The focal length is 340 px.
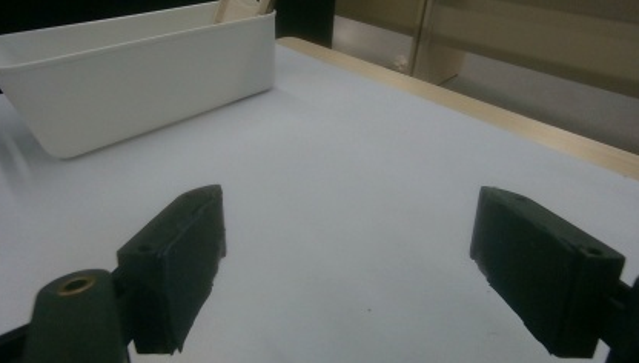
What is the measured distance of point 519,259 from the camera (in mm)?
77

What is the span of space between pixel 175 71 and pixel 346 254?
25.2cm

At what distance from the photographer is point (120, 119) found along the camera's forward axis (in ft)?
1.064

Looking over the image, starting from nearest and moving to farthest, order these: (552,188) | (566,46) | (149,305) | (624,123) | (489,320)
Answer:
(149,305) → (489,320) → (552,188) → (566,46) → (624,123)

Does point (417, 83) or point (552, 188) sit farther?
point (417, 83)

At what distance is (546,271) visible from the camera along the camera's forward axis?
0.070m

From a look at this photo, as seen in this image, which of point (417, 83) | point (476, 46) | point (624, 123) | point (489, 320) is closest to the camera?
point (489, 320)

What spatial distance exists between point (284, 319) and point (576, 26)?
158.8cm

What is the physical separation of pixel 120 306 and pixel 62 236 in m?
0.240

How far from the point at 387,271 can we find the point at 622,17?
4.921 feet

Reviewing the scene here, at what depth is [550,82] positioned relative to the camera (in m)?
2.119

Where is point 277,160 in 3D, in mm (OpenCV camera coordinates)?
(-41, -20, 323)

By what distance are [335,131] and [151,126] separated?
19.6cm

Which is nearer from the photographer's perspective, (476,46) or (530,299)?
(530,299)

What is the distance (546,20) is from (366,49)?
1.306 metres

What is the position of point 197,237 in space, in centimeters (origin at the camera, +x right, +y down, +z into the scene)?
(-2.9, 1.3, 7.8)

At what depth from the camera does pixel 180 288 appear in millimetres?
69

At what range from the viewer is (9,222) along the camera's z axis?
0.255 metres

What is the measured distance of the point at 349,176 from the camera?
1.006ft

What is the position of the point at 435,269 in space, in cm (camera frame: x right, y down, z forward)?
(8.0, 6.1, 23.0)

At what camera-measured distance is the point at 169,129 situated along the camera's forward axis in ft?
1.181

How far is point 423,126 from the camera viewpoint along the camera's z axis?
1.236 feet

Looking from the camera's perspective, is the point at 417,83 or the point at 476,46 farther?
the point at 476,46
